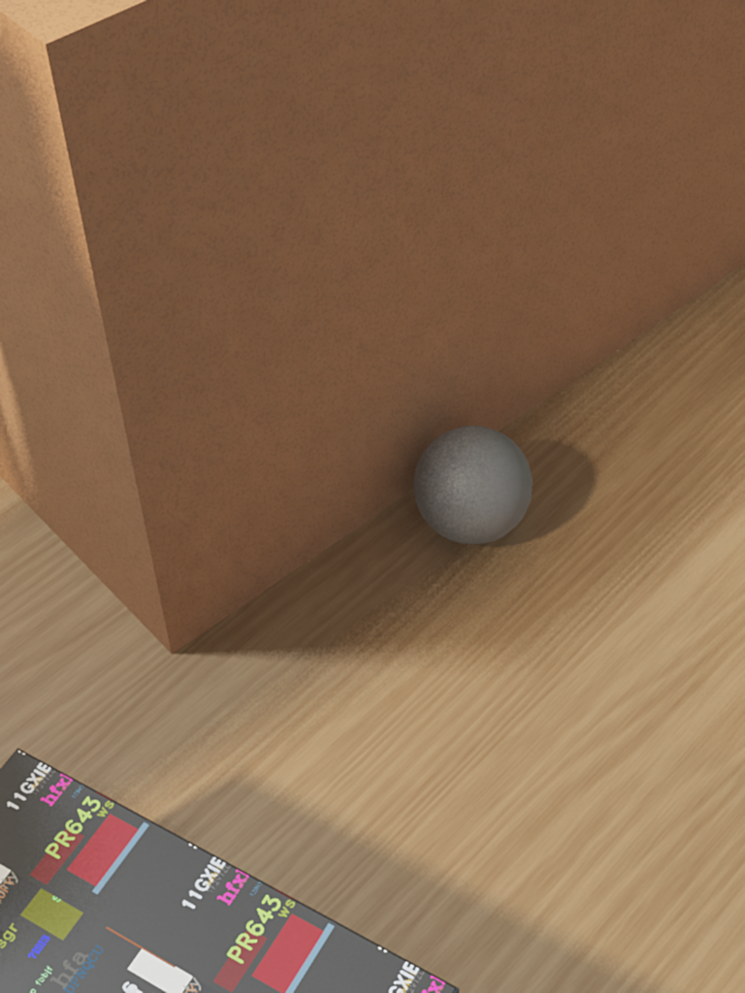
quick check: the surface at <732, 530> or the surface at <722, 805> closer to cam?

surface at <722, 805>

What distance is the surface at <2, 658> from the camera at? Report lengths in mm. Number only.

464

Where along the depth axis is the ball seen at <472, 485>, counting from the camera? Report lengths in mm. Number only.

464

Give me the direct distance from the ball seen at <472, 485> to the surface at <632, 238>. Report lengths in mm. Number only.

118

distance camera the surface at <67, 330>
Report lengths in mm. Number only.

380

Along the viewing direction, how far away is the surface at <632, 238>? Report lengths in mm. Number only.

514

